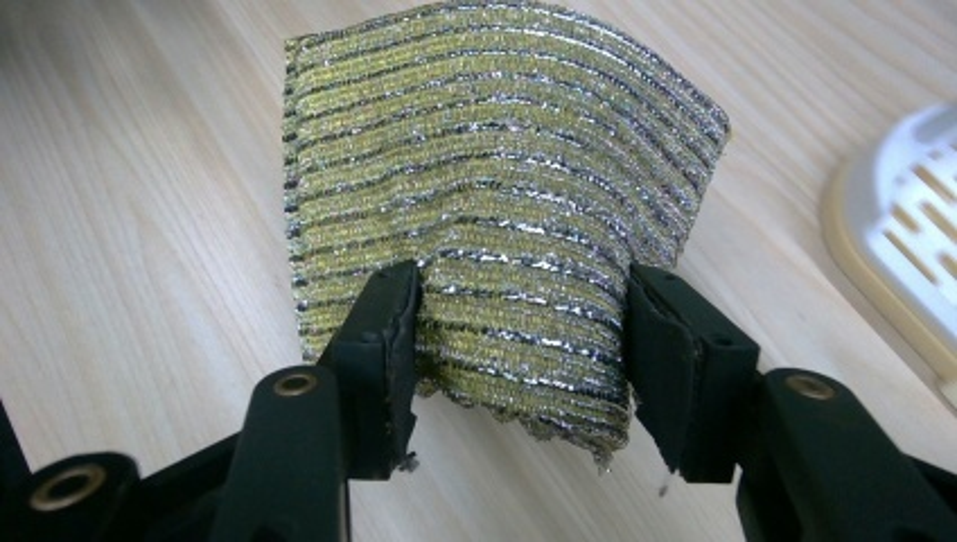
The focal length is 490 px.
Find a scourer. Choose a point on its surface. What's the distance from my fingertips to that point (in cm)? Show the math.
Where the fingertips would meet: at (516, 299), depth ≈ 11.2 cm
Scourer: at (497, 213), depth ≈ 9.0 cm
Forward = object depth - fingertip depth = 9.0 - 11.2 = -2.2 cm
Right of the fingertips ≈ -0.5 cm
Down from the fingertips ≈ -1.7 cm
Distance = √(forward² + right² + down²) = √((-2.2)² + (-0.5)² + (-1.7)²) = 2.8 cm
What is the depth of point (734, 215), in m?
0.182
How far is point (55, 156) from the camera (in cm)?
19.6
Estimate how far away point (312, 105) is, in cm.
11.8
